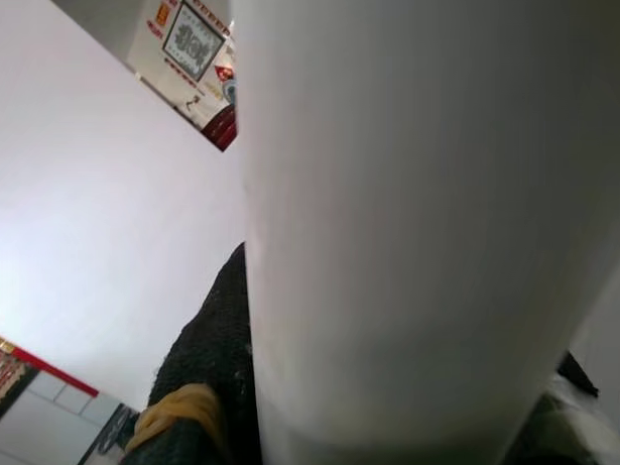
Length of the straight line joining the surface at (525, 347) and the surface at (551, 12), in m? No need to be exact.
About 0.05 m.
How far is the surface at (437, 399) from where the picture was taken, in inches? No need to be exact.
It's about 3 in away.
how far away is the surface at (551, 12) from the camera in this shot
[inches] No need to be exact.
The camera is 2 in from the surface at (551, 12).
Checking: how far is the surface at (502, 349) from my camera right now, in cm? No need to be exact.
Maybe 6 cm.
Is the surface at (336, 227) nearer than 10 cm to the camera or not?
yes
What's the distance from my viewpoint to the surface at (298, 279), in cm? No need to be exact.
Around 6 cm.
